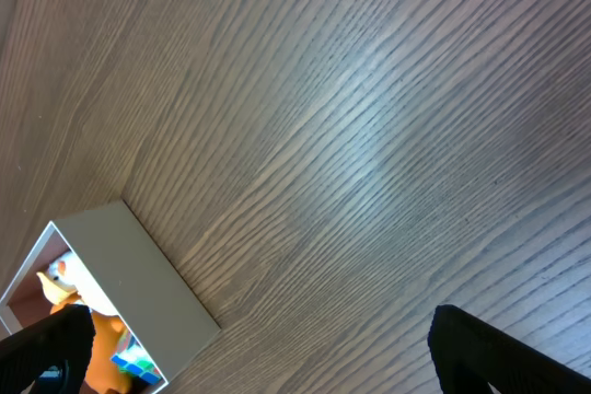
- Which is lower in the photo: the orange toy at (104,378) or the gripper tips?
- The orange toy at (104,378) is lower in the photo.
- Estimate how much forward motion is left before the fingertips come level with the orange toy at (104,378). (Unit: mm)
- 212 mm or so.
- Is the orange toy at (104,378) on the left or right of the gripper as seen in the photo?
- Left.
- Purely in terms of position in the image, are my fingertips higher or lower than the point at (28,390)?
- The fingertips are higher in the image.
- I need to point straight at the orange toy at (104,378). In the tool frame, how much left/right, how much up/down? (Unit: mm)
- You'd move 178 mm to the left and 293 mm down.
